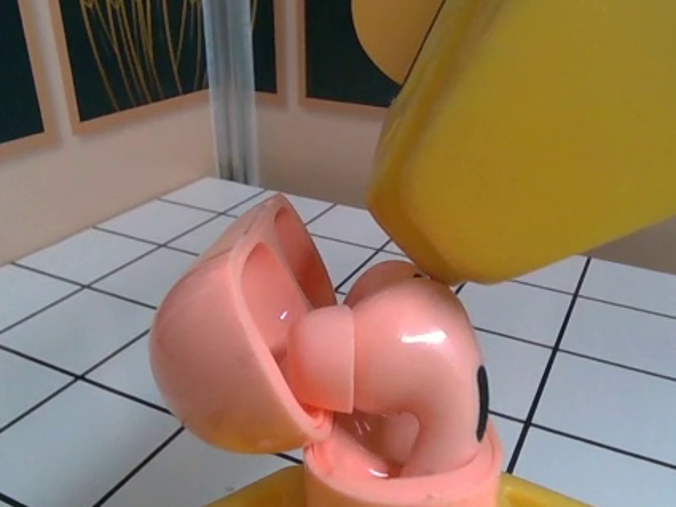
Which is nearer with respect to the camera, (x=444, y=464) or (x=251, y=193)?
(x=444, y=464)

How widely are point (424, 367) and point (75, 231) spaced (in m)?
0.69

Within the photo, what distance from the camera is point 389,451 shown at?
0.07m

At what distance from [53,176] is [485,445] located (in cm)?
65.9

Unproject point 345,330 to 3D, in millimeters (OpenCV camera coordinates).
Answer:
(1, 8, 66)

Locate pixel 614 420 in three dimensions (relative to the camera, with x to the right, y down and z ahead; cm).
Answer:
(18.9, 11.3, 41.4)

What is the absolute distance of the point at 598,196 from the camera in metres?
0.06

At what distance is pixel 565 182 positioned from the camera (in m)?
0.06

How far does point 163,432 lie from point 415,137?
383 millimetres

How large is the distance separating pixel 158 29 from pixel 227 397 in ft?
2.44

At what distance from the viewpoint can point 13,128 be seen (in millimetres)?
601

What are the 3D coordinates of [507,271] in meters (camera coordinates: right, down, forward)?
(0.018, 0.002, 0.064)

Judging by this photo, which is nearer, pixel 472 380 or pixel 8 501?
pixel 472 380

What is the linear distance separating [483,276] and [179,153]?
0.78m

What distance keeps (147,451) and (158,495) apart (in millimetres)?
38

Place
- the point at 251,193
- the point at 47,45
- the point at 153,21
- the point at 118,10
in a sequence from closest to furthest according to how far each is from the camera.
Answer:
the point at 47,45 < the point at 118,10 < the point at 153,21 < the point at 251,193

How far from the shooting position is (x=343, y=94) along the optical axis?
79.0cm

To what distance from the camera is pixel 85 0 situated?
0.64 meters

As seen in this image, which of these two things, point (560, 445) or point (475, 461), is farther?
point (560, 445)

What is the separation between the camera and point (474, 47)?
0.06 metres

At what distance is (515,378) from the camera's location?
1.498 ft

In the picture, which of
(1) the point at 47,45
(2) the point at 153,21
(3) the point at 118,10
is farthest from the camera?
(2) the point at 153,21

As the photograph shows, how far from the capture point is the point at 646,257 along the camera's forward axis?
26.74 inches
